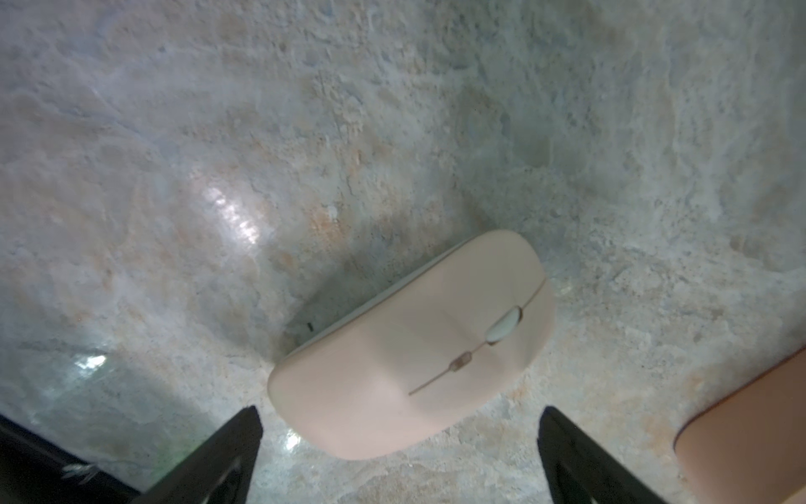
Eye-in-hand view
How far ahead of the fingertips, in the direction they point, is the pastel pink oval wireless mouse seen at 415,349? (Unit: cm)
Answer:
Around 0.9 cm.
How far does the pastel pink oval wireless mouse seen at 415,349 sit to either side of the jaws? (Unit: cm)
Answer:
0.6 cm to the right.
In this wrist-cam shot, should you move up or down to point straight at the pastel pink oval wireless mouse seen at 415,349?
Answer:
Up.
